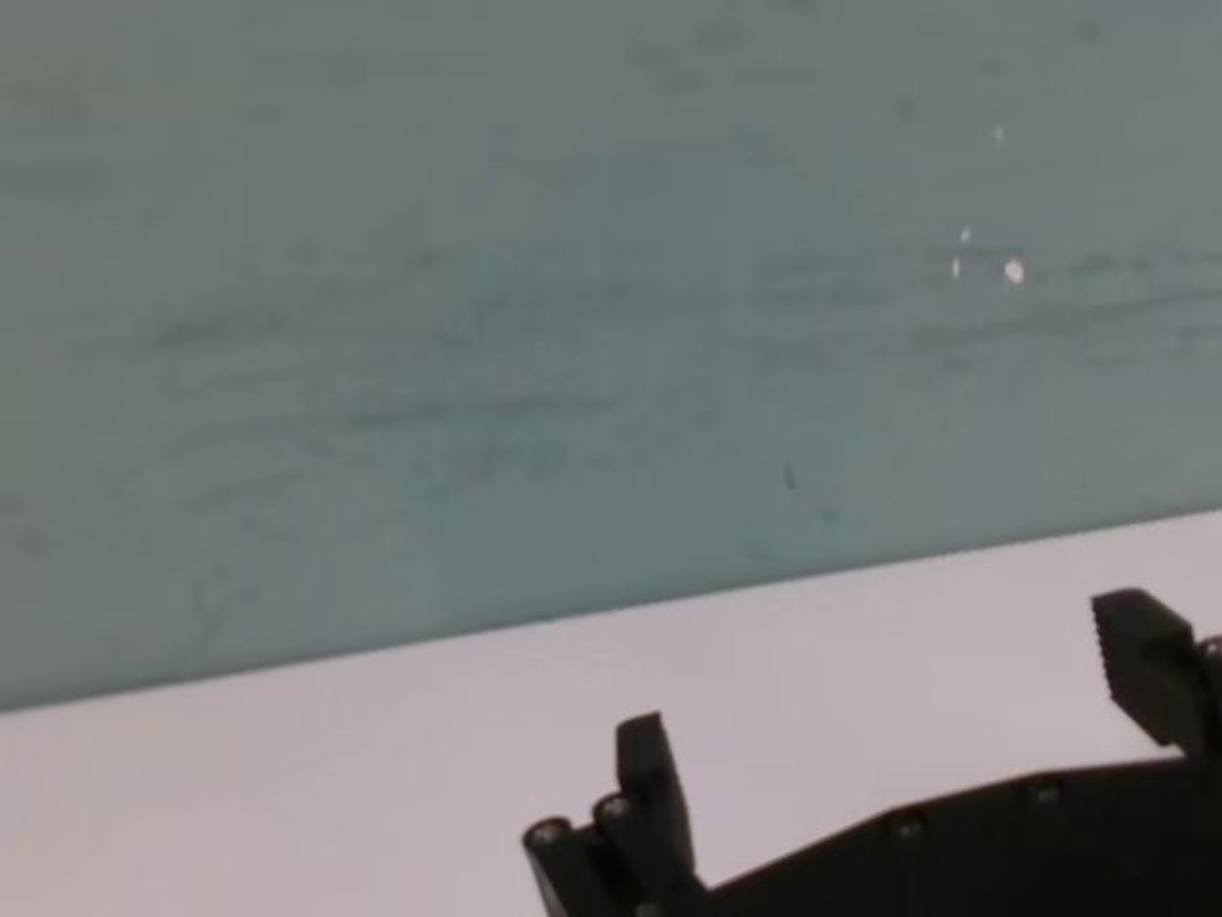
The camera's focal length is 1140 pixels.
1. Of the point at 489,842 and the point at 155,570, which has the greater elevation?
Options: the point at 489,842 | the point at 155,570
the point at 155,570
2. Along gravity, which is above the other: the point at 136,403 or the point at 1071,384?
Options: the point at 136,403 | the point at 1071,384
the point at 136,403
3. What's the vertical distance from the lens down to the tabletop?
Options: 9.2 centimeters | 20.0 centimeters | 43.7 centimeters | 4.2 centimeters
20.0 centimeters
